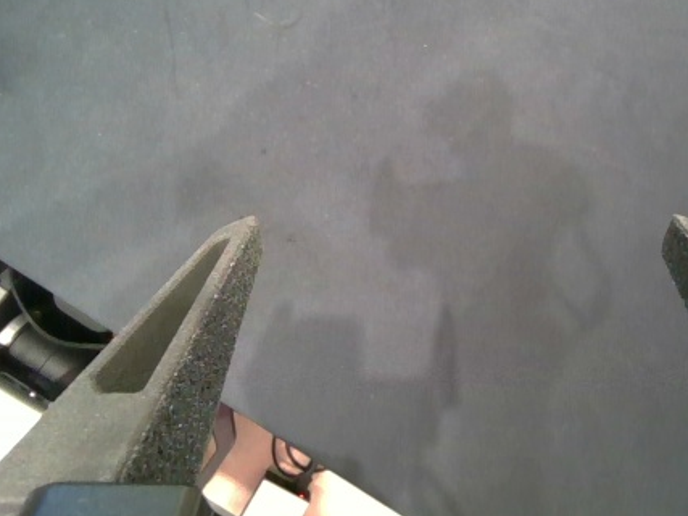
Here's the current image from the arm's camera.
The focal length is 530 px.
Next, the distance between the spot at [118, 160] and the spot at [205, 394]. [centimeters] Answer in JSON.

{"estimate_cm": 28.4}

Is the distance from the camera to the spot at [205, 394] smaller than the distance from the camera to the spot at [118, 160]? Answer in JSON.

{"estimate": true}

How far off is the spot at [205, 271] from whoever took this picture, in centimeters? Answer in JSON.

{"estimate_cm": 10.9}

What's the z-distance of the spot at [514, 231] from the camera, in centimeters? Answer in JSON.

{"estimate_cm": 34.5}

What's the 3D distance the spot at [603, 332] to the spot at [514, 231], in centimeters? Answer in JSON.

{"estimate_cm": 9.4}

Report the depth value at the spot at [530, 315]. [centimeters] Answer in JSON.

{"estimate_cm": 34.2}

Distance of the spot at [603, 332] from camera < 70 centimetres? Answer in JSON.

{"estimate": true}

